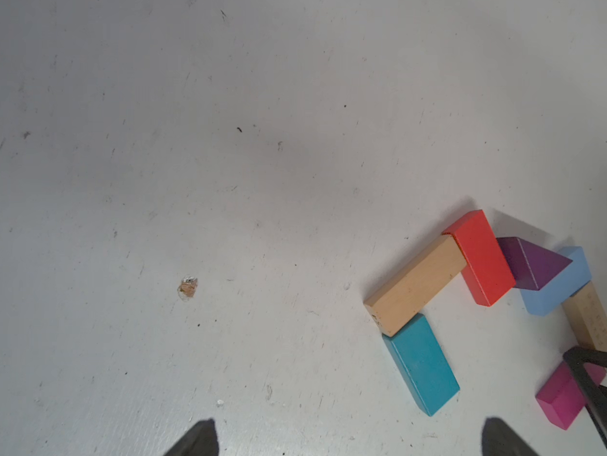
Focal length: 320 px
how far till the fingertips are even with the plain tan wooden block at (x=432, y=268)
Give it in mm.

128 mm

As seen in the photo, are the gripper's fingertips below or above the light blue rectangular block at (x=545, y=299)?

below

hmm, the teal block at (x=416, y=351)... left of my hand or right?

right

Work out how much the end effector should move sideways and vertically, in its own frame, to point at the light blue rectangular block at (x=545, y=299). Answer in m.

right: 0.173 m, down: 0.069 m

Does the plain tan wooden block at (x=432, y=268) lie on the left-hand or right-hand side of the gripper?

right

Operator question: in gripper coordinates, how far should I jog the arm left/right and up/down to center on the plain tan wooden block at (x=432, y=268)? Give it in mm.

right: 75 mm, down: 33 mm

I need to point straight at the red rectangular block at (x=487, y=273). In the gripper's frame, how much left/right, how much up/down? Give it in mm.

right: 118 mm, down: 42 mm

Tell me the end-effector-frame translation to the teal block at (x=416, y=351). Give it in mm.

right: 62 mm, down: 76 mm, forward: 100 mm

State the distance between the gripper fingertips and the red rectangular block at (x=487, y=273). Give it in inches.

7.3 in

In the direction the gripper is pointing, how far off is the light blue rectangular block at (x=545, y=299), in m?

0.144 m

